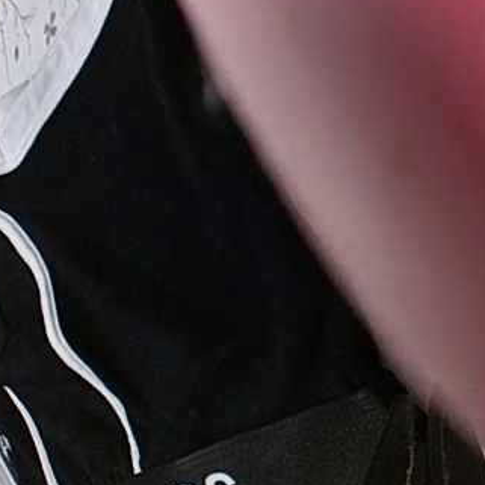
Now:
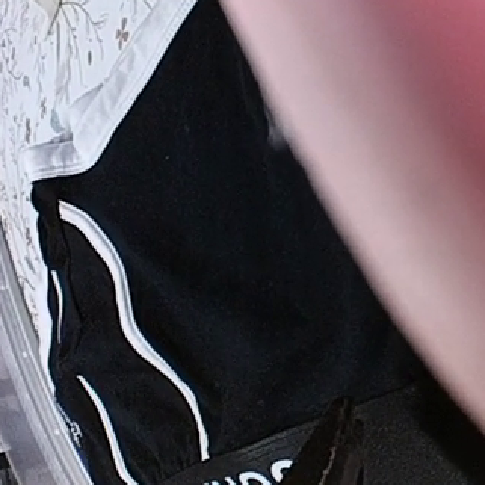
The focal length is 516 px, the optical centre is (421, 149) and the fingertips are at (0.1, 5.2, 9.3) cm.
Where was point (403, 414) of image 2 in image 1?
[343, 422]
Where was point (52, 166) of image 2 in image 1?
out of view
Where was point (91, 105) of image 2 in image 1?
[16, 102]
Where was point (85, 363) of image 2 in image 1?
[11, 373]
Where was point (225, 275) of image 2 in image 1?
[153, 282]
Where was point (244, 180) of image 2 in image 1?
[171, 183]
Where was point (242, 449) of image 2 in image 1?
[175, 462]
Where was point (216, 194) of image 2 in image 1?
[143, 197]
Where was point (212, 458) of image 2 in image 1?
[144, 471]
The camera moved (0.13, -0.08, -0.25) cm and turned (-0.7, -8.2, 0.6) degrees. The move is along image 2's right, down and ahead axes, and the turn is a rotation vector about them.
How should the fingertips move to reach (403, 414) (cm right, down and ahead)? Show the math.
Same point in image 1: (343, 422)
Lens distortion: too large to triangulate
Estimated depth ≈ 10.7 cm
Right of the camera ≈ -0.4 cm
Down from the camera ≈ 6.0 cm
Offset = (right, down, depth) - fingertips = (-0.4, 6.0, 10.7) - (0.1, 5.2, 9.3) = (-0.5, 0.8, 1.4) cm
Is that point where the fingertips would close? maybe
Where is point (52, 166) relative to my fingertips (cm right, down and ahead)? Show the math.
Same point in image 1: out of view, so can't triangulate
Estimated depth ≈ 21.5 cm
Right of the camera ≈ -18.7 cm
Down from the camera ≈ 0.9 cm
Offset = (right, down, depth) - fingertips = (-18.7, 0.9, 21.5) - (0.1, 5.2, 9.3) = (-18.8, -4.3, 12.2) cm
Is that point where the fingertips would close? no
